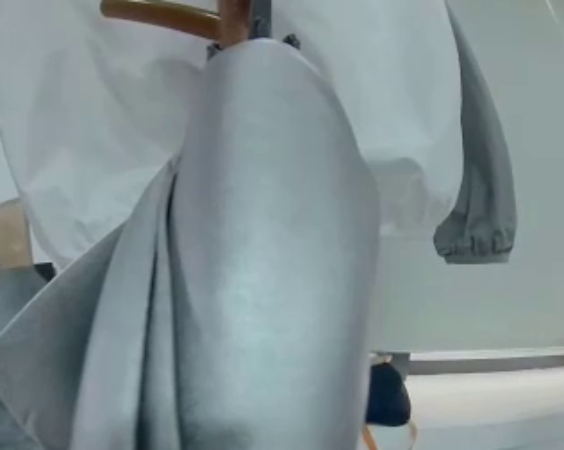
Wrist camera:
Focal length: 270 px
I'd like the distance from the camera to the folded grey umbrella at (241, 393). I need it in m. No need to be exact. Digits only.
0.05
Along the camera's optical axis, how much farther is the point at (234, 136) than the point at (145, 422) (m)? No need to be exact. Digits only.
0.03
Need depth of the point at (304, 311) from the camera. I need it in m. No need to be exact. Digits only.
0.07
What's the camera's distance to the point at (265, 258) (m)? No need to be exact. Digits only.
0.07
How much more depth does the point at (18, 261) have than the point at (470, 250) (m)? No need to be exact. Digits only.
0.26
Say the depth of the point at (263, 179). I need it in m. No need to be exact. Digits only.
0.07
